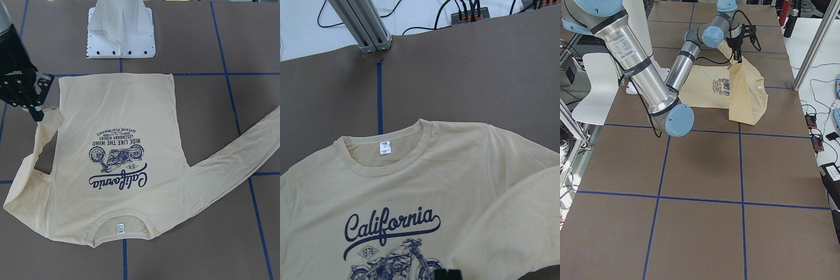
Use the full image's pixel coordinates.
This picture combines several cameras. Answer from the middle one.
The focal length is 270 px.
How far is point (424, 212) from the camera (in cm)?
47.3
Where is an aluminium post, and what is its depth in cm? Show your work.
Location: (362, 26)
Endpoints: (349, 30), (376, 11)
Size in the image = √((376 − 349)² + (30 − 11)²) = 33 px
Real size ≈ 6.7 cm
Depth = focal length × real size ÷ size in the image = 270 × 6.7 ÷ 33 = 54.8 cm
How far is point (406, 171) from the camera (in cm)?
50.3
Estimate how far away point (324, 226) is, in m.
0.505
